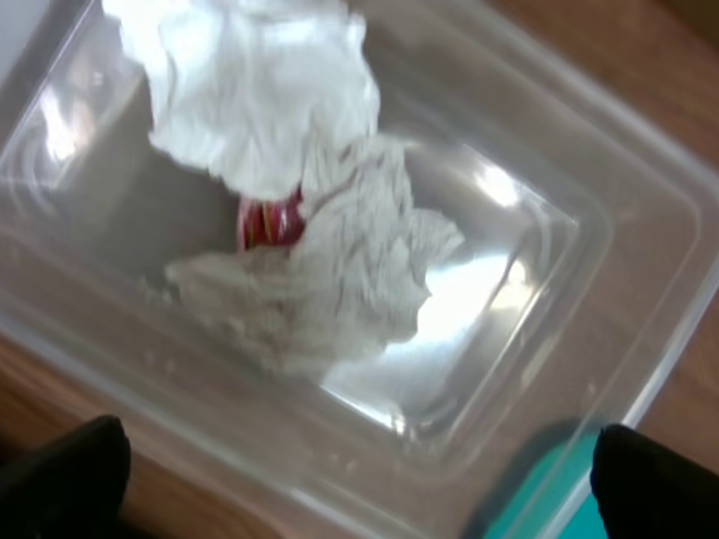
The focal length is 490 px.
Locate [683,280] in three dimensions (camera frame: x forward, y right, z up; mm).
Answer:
(289, 195, -7)

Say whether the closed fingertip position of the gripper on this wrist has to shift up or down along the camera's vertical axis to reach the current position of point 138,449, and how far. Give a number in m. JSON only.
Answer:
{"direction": "down", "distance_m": 0.070}

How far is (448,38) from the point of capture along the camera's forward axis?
248 mm

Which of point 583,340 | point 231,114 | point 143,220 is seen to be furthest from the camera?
point 583,340

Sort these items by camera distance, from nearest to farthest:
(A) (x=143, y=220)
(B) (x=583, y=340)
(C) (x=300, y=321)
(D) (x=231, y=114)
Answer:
(D) (x=231, y=114) → (C) (x=300, y=321) → (A) (x=143, y=220) → (B) (x=583, y=340)

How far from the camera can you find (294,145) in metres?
0.23

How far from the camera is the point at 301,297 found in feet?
0.78

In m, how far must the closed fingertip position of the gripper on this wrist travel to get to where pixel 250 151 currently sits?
0.17

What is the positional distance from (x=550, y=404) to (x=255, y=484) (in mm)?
181

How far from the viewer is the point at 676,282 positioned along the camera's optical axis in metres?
0.29

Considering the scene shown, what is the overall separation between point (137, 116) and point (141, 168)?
28 mm

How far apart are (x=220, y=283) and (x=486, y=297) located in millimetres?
150

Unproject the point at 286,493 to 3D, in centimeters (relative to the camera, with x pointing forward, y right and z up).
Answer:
(28.5, -4.3, -13.2)

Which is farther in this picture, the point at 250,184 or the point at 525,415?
the point at 525,415

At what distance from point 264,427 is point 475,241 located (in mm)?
162

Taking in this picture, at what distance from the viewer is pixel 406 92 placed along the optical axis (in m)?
0.27

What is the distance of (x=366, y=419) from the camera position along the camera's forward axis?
0.28 meters

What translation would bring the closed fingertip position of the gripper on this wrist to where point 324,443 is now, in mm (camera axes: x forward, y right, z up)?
(189, -20, -68)

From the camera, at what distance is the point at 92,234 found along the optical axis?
0.27 m

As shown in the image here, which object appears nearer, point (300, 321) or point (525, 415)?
point (300, 321)

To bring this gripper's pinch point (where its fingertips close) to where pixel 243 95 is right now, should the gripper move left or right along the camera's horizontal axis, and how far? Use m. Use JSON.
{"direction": "left", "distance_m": 0.051}

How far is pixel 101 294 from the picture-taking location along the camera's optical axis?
27.1cm

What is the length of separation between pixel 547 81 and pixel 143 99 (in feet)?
0.70

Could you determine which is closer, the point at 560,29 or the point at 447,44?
the point at 447,44

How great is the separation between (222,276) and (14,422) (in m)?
0.17

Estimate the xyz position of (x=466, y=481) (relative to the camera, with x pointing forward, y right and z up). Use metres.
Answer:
(0.291, 0.064, -0.127)

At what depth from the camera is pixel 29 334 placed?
0.886ft
